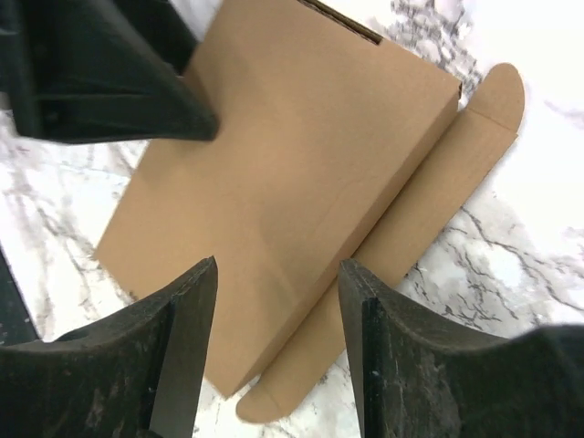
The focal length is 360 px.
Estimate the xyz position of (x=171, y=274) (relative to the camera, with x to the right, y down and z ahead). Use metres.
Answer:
(-0.071, 0.031, 0.207)

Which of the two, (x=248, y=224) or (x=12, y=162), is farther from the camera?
(x=12, y=162)

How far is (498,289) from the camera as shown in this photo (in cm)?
17.8

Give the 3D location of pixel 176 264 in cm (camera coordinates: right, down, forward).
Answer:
(-6.7, 2.5, 20.6)

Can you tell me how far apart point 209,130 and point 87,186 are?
0.152 m

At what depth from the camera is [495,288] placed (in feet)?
0.584

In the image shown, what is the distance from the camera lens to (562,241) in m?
0.167

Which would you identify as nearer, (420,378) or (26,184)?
(420,378)

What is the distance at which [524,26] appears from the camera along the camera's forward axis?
0.168 m

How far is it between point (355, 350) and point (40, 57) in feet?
0.538

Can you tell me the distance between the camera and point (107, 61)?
5.81 inches

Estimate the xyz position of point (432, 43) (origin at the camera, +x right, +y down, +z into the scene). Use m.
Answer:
(0.071, -0.091, 0.183)

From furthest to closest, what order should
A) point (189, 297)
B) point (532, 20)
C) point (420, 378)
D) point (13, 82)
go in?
point (532, 20) → point (13, 82) → point (189, 297) → point (420, 378)

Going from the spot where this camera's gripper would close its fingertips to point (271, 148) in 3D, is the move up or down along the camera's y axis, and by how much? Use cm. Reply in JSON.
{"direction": "up", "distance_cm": 5.5}

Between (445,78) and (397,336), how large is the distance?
119mm

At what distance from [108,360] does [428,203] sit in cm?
16.0

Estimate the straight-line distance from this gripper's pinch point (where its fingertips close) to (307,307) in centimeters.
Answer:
5.2

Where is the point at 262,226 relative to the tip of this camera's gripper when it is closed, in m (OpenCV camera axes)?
(-0.009, -0.015, 0.037)

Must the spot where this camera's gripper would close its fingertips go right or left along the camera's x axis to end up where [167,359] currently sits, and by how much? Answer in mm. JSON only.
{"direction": "left", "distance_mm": 26}

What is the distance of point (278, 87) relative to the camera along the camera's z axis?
178 mm

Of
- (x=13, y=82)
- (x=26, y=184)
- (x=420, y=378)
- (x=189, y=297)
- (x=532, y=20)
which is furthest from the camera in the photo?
(x=26, y=184)

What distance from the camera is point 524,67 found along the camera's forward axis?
16.9 cm

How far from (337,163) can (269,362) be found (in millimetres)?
125

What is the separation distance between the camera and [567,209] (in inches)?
6.51

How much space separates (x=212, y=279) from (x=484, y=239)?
0.134 metres

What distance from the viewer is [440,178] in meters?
0.181

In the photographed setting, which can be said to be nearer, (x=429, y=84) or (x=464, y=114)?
(x=429, y=84)
